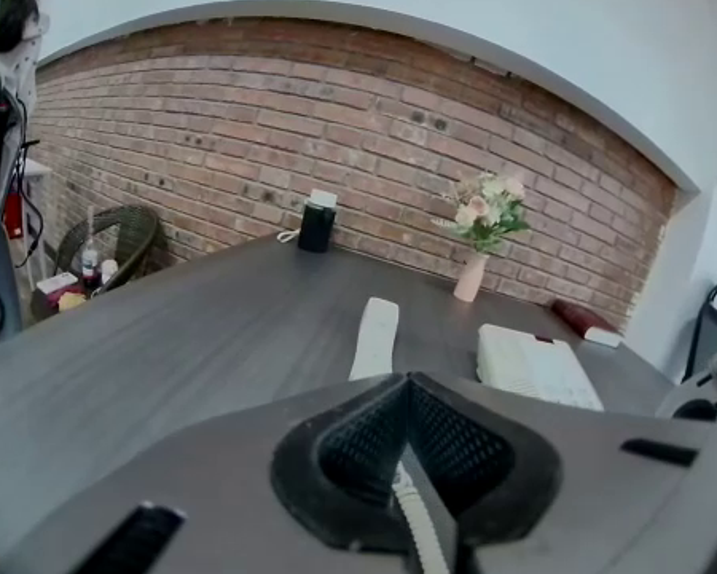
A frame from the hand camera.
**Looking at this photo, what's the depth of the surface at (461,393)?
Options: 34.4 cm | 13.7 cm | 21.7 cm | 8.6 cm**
8.6 cm

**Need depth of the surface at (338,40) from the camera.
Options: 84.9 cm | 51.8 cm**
51.8 cm

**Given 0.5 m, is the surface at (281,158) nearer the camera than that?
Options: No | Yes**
No

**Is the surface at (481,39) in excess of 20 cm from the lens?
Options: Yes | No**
Yes

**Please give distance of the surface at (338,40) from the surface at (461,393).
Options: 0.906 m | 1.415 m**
0.906 m

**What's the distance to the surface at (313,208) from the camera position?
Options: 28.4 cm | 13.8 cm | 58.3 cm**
58.3 cm

